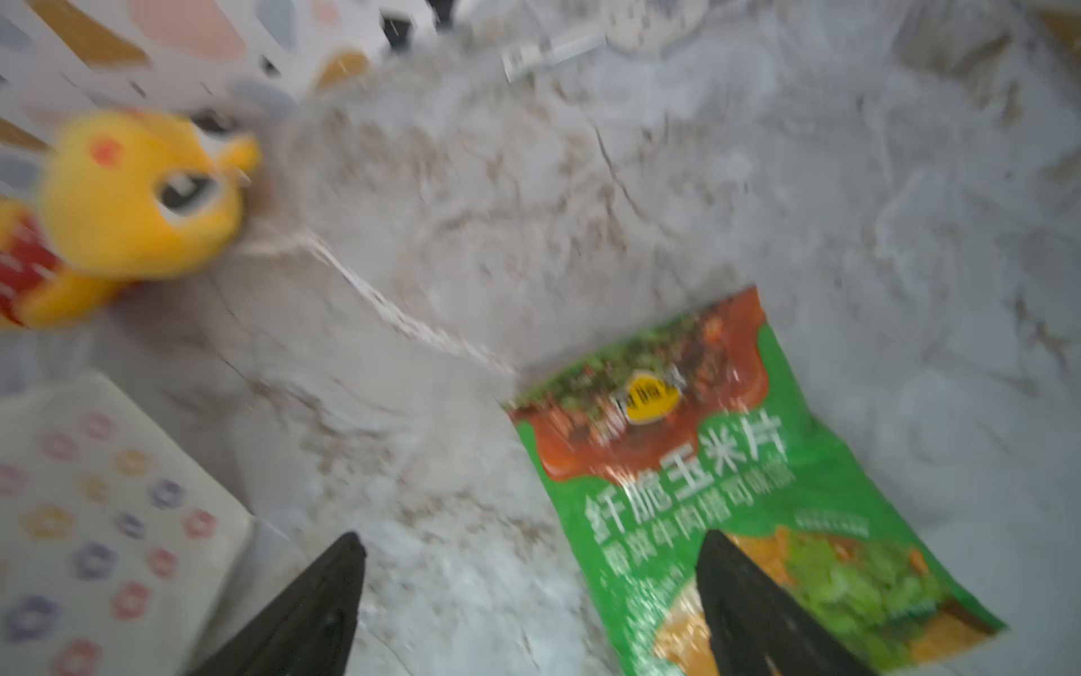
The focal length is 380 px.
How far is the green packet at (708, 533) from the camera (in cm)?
14.9
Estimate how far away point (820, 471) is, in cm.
14.7
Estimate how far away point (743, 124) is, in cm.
21.1
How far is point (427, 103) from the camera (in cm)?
27.1
